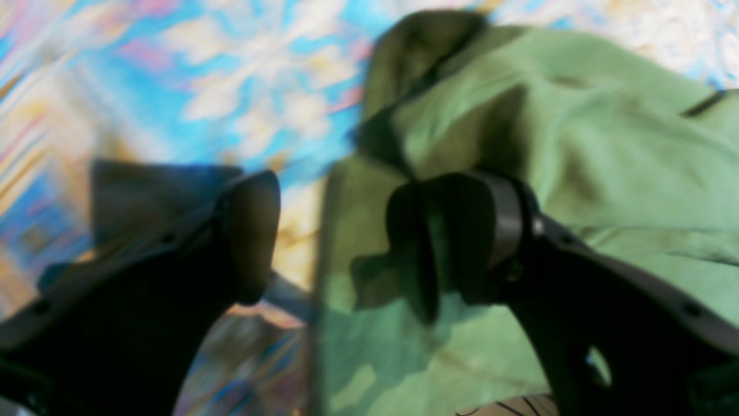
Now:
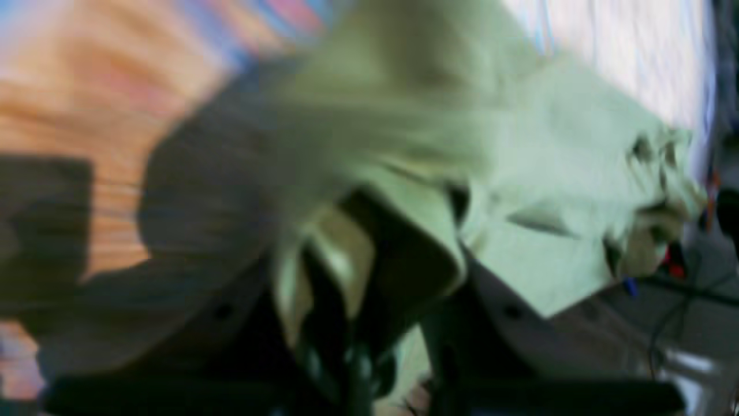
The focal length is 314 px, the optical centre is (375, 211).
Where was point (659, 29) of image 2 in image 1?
out of view
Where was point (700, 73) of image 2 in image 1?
out of view
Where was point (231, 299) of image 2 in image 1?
on the gripper
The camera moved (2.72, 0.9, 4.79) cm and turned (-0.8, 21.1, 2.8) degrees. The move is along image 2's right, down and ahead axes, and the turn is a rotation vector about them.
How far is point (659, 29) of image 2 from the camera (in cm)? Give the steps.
Same point in image 1: out of view, so can't triangulate
Estimated depth ≈ 36.0 cm
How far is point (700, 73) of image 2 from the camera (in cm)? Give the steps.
Same point in image 1: out of view, so can't triangulate
Estimated depth ≈ 60.2 cm
